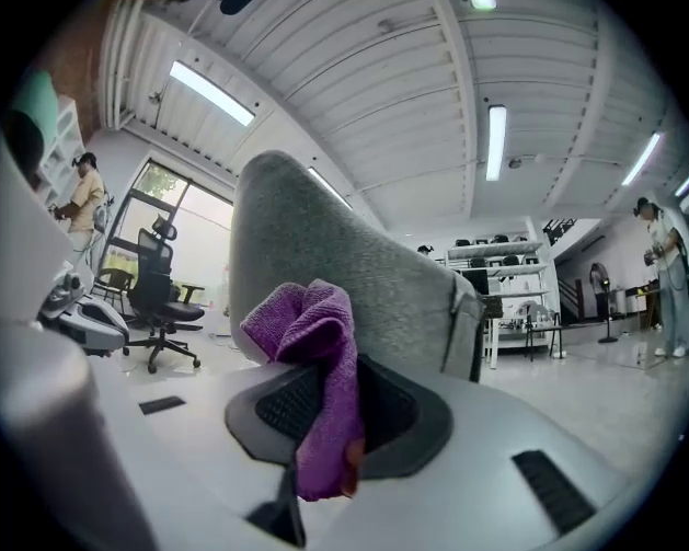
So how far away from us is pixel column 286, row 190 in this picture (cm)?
Approximately 15.8 cm.
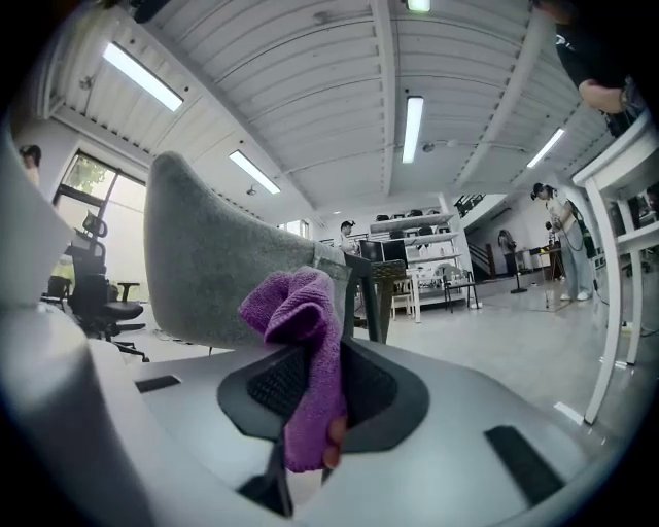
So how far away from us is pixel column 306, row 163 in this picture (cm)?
Approximately 277.0 cm.
